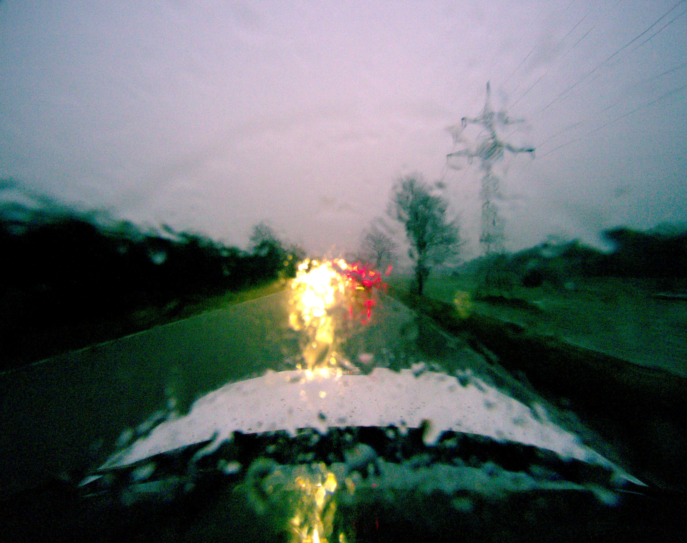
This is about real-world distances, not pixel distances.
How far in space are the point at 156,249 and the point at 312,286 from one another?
44.1 ft

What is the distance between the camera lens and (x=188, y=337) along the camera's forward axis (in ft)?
20.4

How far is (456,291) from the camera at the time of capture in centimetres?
767

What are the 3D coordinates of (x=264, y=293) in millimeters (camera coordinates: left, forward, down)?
(5870, 18055, 1620)

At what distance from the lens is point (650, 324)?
2174cm

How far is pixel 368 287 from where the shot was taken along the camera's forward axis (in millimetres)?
15983

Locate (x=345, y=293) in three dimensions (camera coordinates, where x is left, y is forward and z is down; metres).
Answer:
(0.15, 15.99, 1.43)

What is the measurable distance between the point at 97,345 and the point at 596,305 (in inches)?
1847

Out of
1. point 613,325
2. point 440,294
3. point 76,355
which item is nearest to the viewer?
point 76,355

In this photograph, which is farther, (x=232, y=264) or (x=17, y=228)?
(x=232, y=264)

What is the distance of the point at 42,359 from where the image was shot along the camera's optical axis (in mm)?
4670

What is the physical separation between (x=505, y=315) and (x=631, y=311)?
14317mm

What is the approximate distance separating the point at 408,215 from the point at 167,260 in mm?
18366

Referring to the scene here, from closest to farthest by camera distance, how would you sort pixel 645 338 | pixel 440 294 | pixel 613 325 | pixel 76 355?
pixel 76 355, pixel 440 294, pixel 645 338, pixel 613 325

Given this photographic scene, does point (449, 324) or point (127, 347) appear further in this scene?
point (449, 324)

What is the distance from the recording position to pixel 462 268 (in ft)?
24.9

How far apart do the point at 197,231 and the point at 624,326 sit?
37.9 metres

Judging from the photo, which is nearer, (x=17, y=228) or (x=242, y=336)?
(x=242, y=336)

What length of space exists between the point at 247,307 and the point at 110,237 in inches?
277

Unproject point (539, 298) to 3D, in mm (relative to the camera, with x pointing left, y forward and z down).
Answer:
(-30111, 40426, 4444)

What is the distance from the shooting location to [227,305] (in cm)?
1188

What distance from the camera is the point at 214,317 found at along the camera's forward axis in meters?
8.45

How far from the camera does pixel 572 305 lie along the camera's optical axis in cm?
3356
